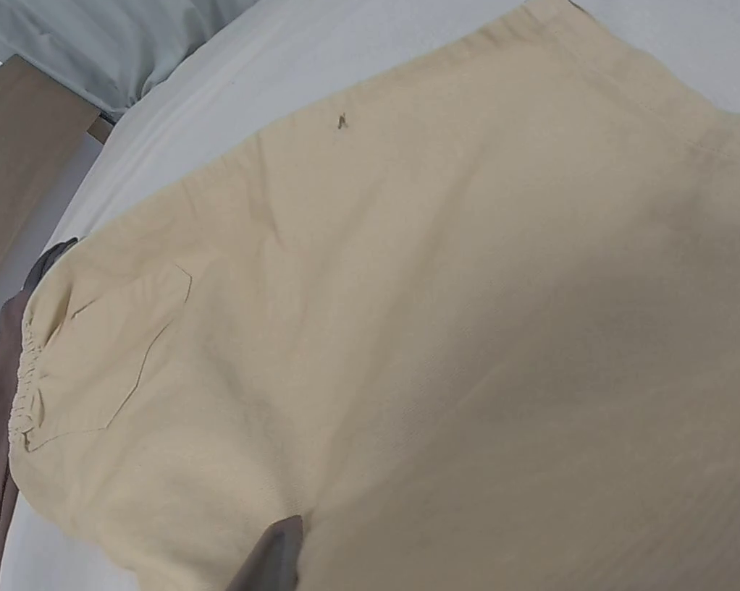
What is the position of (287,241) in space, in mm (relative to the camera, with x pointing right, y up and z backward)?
(-43, 29, -197)

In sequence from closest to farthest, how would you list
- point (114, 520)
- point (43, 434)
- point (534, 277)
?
point (534, 277) → point (114, 520) → point (43, 434)

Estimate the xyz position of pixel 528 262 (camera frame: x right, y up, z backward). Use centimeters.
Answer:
(5.5, 1.2, -12.7)

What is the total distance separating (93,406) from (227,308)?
13.3cm

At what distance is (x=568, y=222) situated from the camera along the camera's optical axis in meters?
0.128

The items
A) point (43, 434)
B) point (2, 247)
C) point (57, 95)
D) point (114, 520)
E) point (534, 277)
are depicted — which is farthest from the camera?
point (57, 95)

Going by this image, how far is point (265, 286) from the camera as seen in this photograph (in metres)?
0.193

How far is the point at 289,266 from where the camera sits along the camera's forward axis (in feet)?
0.622

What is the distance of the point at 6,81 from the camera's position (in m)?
0.757

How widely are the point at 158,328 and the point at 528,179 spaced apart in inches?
8.88

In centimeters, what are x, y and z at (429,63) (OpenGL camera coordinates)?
(3.3, 12.0, -18.0)

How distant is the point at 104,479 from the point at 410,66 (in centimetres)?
28.5

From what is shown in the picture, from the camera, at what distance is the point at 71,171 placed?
92.3 cm

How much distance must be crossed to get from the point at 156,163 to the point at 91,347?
333 mm

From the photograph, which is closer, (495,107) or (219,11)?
(495,107)

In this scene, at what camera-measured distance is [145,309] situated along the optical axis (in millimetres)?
228

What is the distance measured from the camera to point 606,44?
14.4 cm

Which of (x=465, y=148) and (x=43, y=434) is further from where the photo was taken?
(x=43, y=434)

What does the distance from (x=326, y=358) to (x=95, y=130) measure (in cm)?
142.2

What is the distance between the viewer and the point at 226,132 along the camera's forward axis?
353 mm

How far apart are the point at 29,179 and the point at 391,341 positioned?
4.049 feet

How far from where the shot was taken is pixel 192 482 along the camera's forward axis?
0.145m

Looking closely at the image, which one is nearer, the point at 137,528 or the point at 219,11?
the point at 137,528
